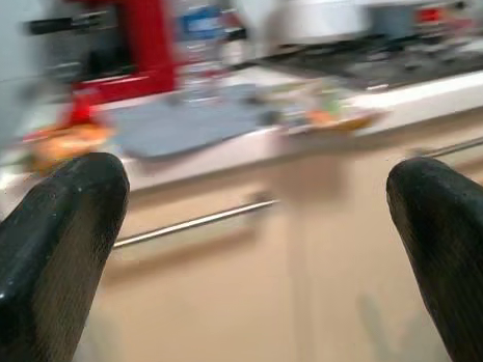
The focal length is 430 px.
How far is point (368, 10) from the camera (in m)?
0.867
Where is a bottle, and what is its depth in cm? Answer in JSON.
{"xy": [199, 16], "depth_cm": 57.1}
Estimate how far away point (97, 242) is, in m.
0.084
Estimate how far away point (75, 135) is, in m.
0.418
